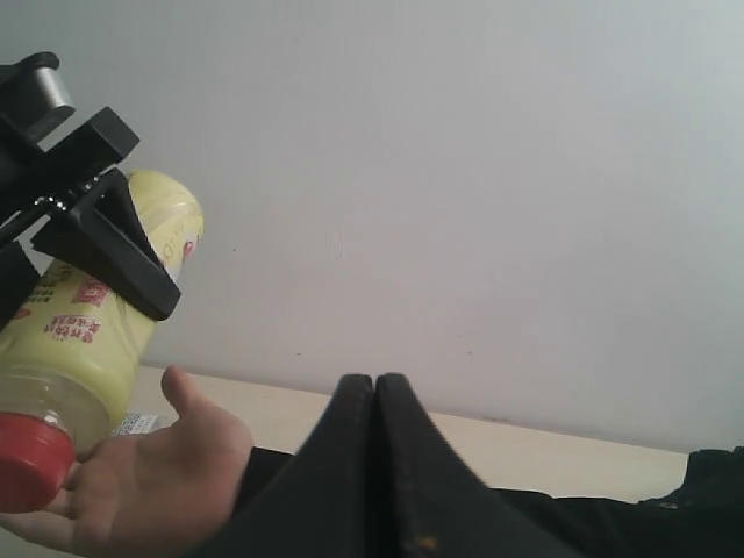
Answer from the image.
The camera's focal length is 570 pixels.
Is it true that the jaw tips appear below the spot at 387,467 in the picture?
No.

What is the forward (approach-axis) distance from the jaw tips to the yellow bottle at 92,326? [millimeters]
116 mm.

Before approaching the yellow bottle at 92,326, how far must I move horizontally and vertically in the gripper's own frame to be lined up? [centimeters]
11.4 cm to the left, then 4.0 cm down.

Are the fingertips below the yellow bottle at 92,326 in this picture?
Yes.

